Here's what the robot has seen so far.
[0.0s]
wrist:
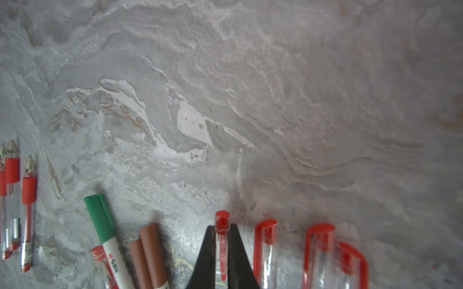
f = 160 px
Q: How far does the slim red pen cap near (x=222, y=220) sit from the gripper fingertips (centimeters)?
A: 1.0 cm.
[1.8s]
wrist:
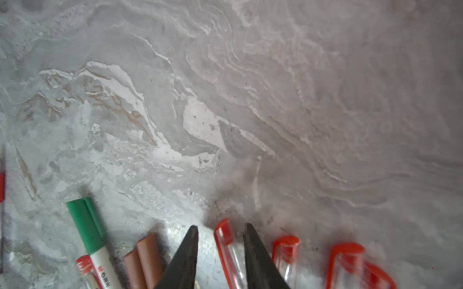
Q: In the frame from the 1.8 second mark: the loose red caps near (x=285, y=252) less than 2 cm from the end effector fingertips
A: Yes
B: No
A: B: No
